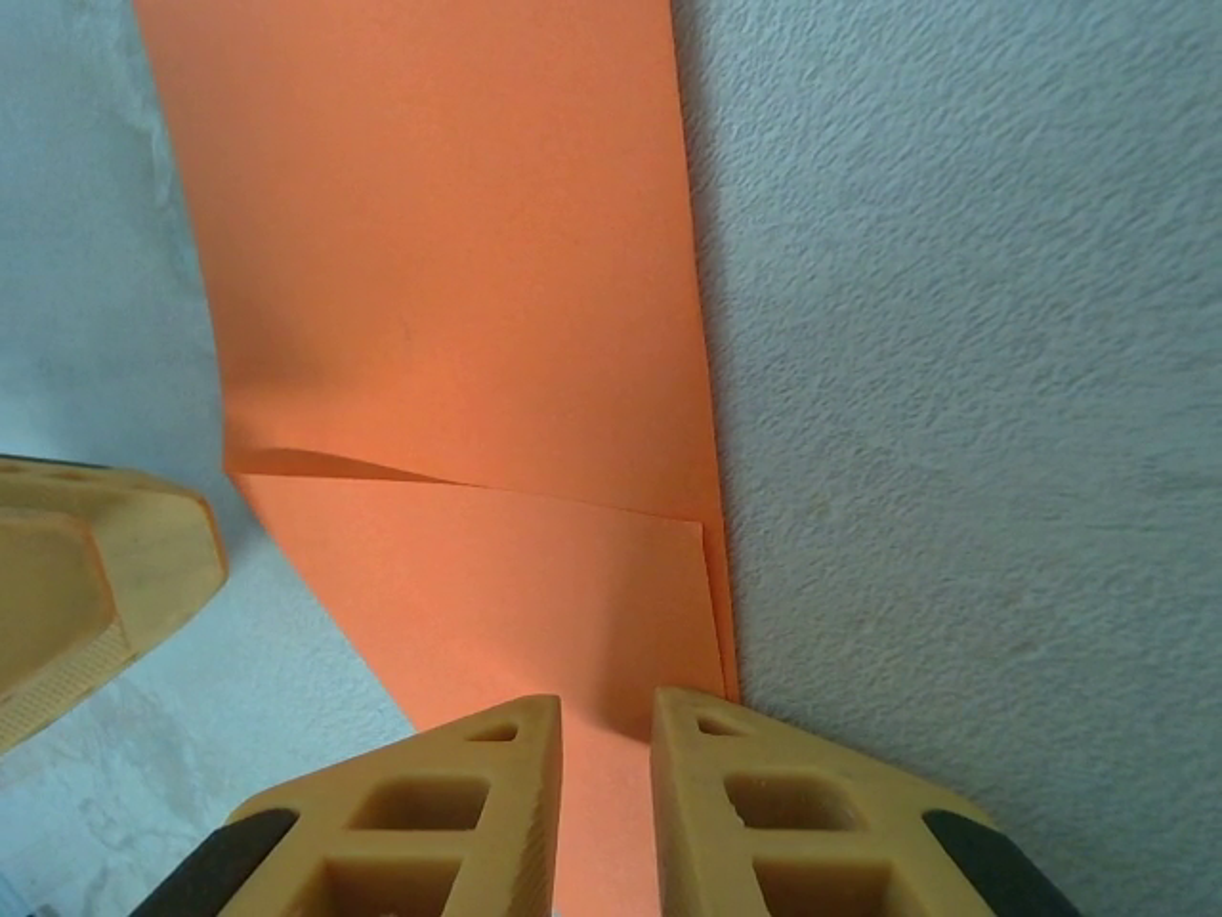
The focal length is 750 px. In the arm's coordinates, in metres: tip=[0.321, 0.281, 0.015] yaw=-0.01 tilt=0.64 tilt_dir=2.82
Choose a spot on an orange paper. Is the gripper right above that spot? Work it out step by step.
Orange paper: at (440, 190)
Spot straight below the gripper: (628, 710)
Offset right in the image ≈ -0.027 m
Offset up in the image ≈ 0.065 m
Image right, in the arm's axes = (cos(yaw), sin(yaw)) = (cos(-0.01), sin(-0.01)) = (1.000, -0.010)
Image up, in the arm's axes = (-sin(yaw), cos(yaw)) = (0.010, 1.000)
Move = offset right × image right + offset up × image up = -0.027 × (1.000, -0.010) + 0.065 × (0.010, 1.000) = (-0.026, 0.065) m
Target = tip + move = (0.321, 0.281) + (-0.026, 0.065) = (0.295, 0.346) m
Distance to move = √((-0.026)² + 0.065²) = 0.070 m
Lined up (within 0.02 m)? 0.070 ≥ 0.02, so no
